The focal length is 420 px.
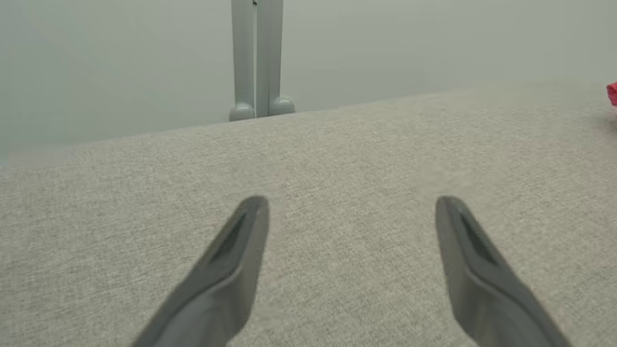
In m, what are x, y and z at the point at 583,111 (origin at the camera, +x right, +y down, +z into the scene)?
(0.278, -0.064, 0.403)

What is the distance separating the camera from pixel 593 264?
0.198 m

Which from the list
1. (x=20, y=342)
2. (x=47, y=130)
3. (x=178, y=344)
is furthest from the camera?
(x=47, y=130)

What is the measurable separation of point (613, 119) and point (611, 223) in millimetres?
213

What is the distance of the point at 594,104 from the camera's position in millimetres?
428

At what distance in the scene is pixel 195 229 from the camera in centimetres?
20.3

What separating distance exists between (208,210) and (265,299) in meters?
0.067

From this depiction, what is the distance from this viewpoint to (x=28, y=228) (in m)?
0.199

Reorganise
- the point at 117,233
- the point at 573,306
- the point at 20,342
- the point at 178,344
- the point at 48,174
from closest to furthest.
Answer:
1. the point at 178,344
2. the point at 20,342
3. the point at 573,306
4. the point at 117,233
5. the point at 48,174

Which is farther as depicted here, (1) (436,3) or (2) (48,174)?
(1) (436,3)

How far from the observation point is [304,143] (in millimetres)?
298

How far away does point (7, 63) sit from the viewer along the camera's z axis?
496 mm

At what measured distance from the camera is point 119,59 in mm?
551

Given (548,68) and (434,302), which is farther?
(548,68)

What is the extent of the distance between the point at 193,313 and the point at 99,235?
0.481ft

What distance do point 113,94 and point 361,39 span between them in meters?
0.388

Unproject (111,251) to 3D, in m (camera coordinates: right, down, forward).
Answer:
(-0.086, 0.034, 0.189)

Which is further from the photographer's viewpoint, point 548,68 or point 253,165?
point 548,68

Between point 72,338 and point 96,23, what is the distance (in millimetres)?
471

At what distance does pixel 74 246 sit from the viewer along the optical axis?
19.0 cm

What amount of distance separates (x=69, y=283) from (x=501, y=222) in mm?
209

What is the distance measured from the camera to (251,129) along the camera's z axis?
1.080ft

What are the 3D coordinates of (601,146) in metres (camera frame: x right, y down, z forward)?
(0.242, -0.023, 0.326)
